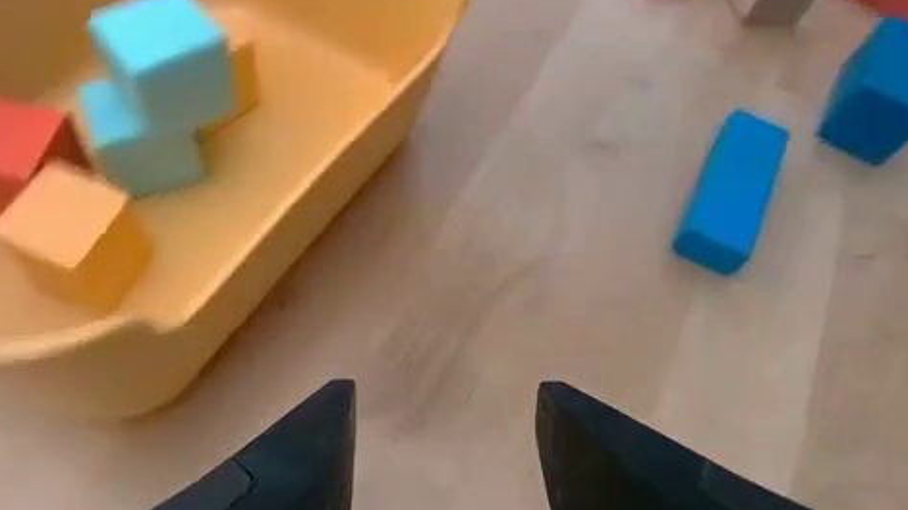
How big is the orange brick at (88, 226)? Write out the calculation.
Physical size ≈ 3.7 cm
Edge pixels: (37, 285), (119, 192)
Size in pixels = sqrt((119 - 37)^2 + (285 - 192)^2) = 124 px
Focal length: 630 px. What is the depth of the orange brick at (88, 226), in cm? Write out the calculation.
Depth = focal length * physical size / size in pixels = 630 * 3.7 / 124 = 18.8 cm
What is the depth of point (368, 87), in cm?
25.9
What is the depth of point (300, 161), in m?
0.239
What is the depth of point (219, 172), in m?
0.233
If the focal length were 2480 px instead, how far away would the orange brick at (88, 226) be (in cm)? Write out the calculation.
Depth = focal length * physical size / size in pixels = 2480 * 3.7 / 124 = 74.0 cm
